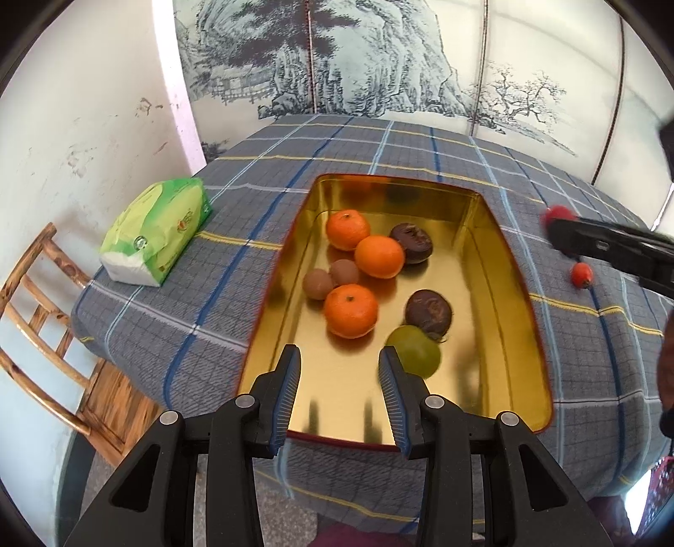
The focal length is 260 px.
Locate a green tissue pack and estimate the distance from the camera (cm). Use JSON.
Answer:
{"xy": [157, 235], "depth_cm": 21.3}

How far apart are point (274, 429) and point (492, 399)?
160 mm

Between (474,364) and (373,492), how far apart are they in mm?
117

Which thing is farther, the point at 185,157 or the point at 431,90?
the point at 185,157

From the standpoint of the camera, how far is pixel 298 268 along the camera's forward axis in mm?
224

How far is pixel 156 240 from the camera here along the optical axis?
212mm

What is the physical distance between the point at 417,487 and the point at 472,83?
873 millimetres

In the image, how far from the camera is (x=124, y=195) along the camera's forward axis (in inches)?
25.11

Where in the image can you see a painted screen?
(379, 63)

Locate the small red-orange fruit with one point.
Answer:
(581, 276)

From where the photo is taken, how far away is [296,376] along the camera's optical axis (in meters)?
0.11

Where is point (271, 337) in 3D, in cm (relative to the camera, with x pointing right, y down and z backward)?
(-4.4, 3.5, -16.5)

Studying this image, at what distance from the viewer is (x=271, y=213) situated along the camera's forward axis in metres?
0.29

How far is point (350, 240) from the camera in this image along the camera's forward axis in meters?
0.23

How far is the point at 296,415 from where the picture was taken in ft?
0.50

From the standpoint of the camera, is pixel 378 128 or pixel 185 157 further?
pixel 185 157

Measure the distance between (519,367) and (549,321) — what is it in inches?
3.57

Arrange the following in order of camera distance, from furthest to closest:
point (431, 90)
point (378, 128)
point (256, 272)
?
point (431, 90) > point (378, 128) > point (256, 272)

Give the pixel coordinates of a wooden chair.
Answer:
[112, 401]

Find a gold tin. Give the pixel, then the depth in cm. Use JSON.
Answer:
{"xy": [522, 294], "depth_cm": 15.4}

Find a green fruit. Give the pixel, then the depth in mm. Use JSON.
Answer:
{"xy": [415, 351], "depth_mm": 146}

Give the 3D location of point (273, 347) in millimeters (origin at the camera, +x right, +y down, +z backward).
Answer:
(-45, 43, -171)

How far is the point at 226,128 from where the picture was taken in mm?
764
